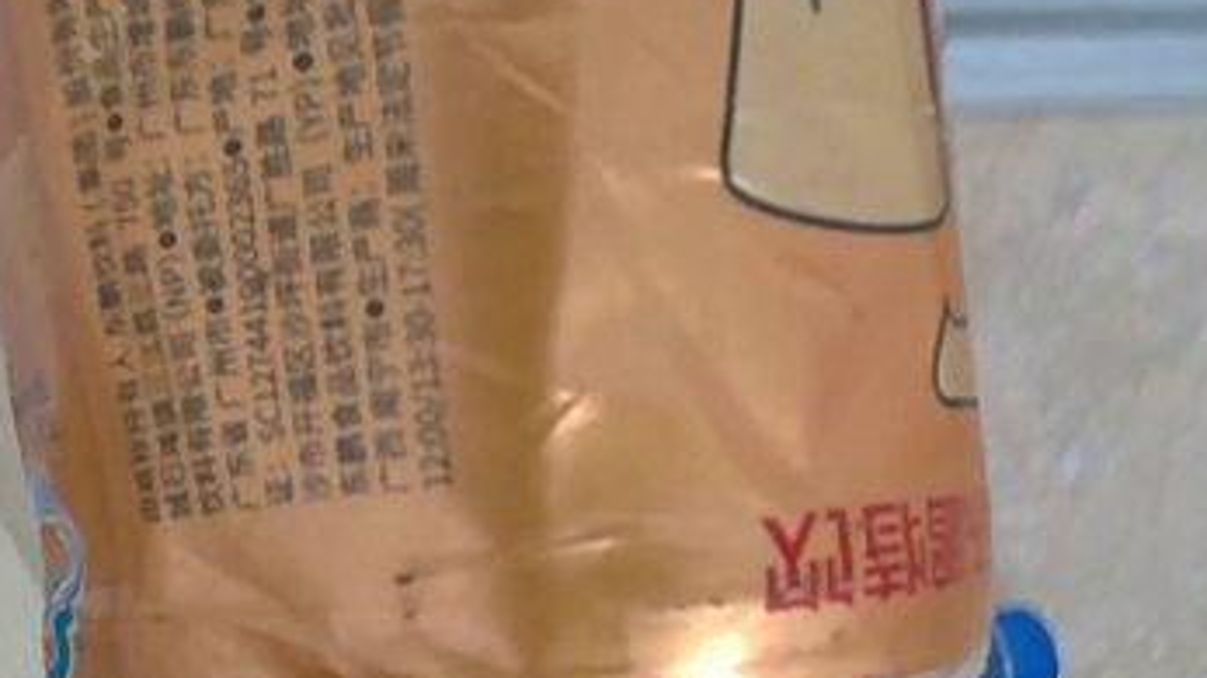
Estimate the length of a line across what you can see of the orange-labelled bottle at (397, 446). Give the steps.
Actual span ≈ 5.2 cm
Edge pixels: (37, 483), (975, 389)
Span in pixels = √((975 − 37)² + (483 − 389)²) = 943 px
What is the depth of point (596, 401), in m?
0.06
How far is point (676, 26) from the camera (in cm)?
6.4
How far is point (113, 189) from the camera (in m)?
0.07
